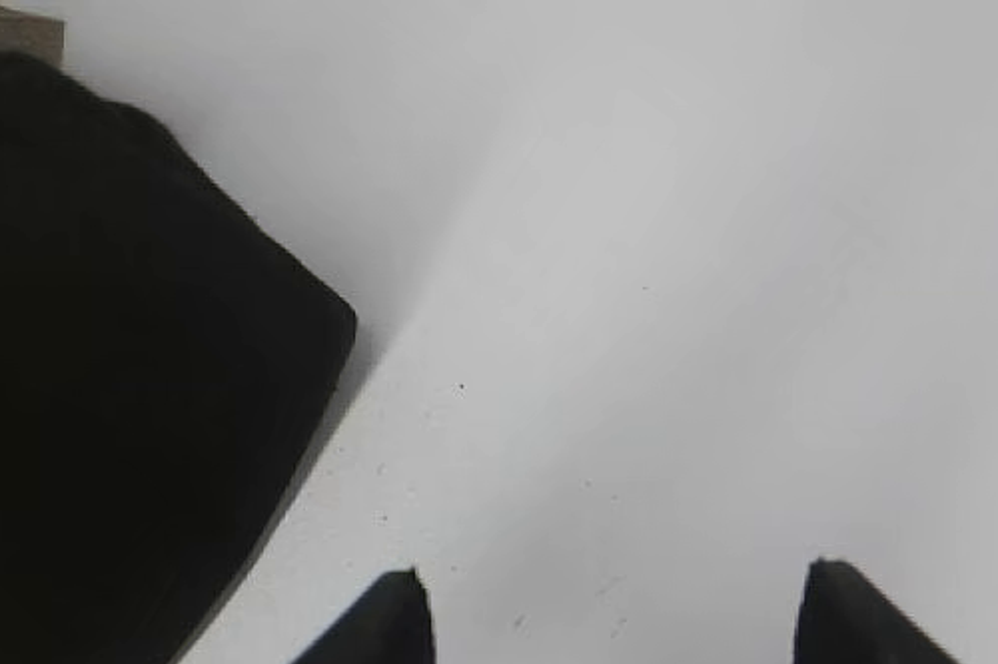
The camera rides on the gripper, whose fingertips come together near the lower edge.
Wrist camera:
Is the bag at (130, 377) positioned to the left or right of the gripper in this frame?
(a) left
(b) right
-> a
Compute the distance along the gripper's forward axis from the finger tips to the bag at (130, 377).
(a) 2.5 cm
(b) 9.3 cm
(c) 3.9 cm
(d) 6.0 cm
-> b
